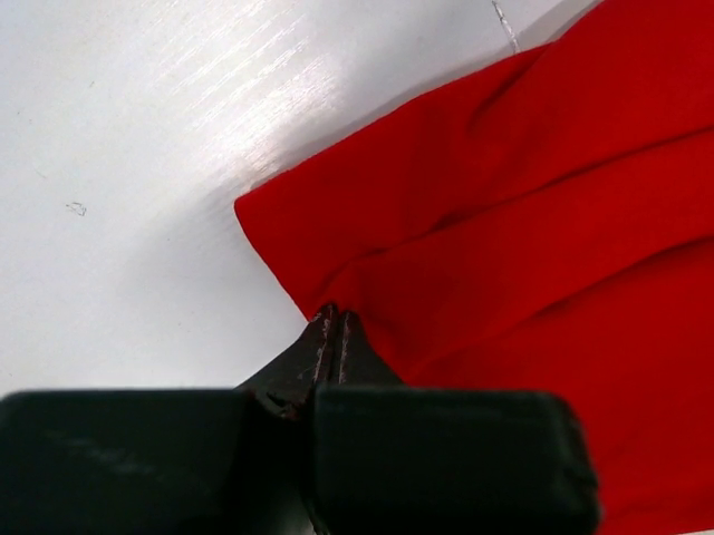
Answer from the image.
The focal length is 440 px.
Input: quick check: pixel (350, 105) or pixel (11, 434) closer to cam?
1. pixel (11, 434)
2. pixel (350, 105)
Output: 1.
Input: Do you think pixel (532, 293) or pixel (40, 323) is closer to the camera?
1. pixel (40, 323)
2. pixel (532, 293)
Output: 2.
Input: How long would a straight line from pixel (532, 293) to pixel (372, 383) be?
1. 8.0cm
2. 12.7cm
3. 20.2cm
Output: 1.
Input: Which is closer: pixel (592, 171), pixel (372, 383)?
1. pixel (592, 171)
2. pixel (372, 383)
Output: 2.
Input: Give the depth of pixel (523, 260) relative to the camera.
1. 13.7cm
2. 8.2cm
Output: 1.
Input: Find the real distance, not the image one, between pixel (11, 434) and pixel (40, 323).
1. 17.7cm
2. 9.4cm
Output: 1.
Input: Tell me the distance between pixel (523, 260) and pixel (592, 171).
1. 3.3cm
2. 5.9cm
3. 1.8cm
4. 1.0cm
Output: 1.
